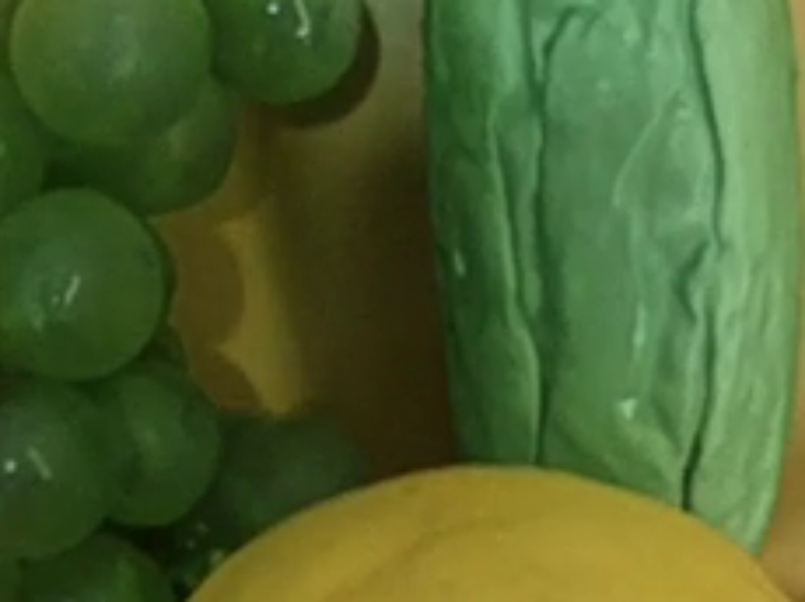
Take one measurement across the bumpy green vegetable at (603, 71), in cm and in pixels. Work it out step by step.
Real size ≈ 3.6 cm
Edges: (429, 80), (793, 63)
Size in pixels = sqrt((793 - 429)^2 + (80 - 63)^2) = 364 px
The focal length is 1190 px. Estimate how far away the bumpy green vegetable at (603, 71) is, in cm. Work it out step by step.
Depth = focal length * real size / size in pixels = 1190 * 3.6 / 364 = 11.8 cm
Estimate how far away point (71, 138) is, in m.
0.110
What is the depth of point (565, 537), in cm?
8.9
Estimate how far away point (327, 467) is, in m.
0.128
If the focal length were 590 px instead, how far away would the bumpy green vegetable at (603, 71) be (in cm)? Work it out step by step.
Depth = focal length * real size / size in pixels = 590 * 3.6 / 364 = 5.8 cm
